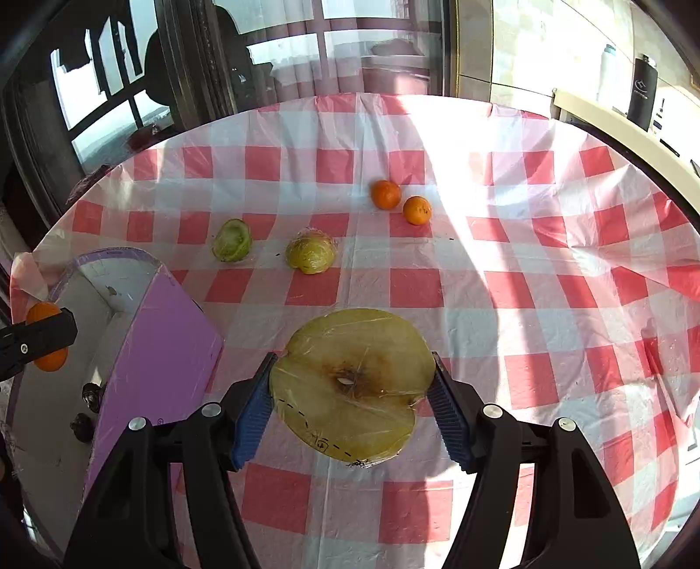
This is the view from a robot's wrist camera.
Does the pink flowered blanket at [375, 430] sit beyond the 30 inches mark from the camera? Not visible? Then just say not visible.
not visible
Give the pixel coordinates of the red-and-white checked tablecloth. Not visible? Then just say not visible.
[525, 262]
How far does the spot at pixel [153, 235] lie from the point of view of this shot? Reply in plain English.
Roughly 14.5 inches.
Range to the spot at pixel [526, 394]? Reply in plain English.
7.8 inches from the camera.
